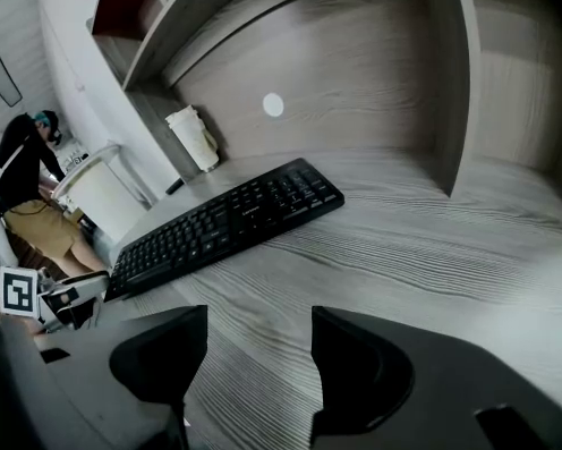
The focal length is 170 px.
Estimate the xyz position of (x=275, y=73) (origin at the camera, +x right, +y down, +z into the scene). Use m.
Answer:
(-0.004, -0.278, 0.252)

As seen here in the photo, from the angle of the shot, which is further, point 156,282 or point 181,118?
point 181,118

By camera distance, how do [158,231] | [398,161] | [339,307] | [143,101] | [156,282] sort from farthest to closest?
[143,101] > [158,231] > [398,161] > [156,282] > [339,307]

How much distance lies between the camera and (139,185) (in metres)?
1.353

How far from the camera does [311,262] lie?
172mm

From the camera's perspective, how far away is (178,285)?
0.660 feet

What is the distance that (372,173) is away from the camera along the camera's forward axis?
236 mm

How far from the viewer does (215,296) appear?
17.5cm

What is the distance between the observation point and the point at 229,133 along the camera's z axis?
1.362 ft

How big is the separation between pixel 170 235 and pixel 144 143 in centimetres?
83.6

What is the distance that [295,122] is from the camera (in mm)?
319

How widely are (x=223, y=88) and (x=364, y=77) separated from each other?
0.969 ft

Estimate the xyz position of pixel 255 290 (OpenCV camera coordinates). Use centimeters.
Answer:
(-2.5, 6.7, 16.7)

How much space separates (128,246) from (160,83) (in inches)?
18.01

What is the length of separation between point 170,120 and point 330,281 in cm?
50.4

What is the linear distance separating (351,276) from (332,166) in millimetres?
202

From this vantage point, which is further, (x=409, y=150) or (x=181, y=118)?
(x=181, y=118)

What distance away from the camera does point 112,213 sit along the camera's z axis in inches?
27.64

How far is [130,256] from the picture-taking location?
0.248 metres

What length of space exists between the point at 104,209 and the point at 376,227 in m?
1.167

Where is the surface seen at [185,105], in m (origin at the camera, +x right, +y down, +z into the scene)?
(-0.274, -0.350, 0.394)

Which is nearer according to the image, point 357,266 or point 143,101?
point 357,266

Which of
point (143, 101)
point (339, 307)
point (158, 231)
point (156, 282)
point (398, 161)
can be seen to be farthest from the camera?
point (143, 101)
